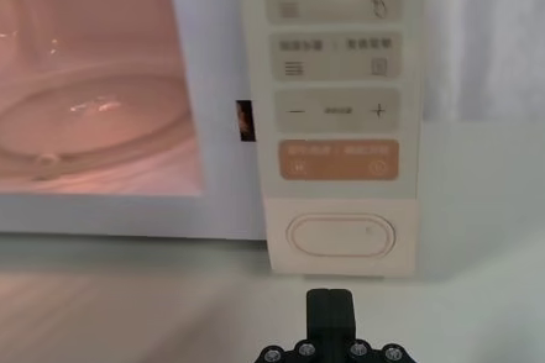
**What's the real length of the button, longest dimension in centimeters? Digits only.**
6.0

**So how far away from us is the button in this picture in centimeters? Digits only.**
27.2

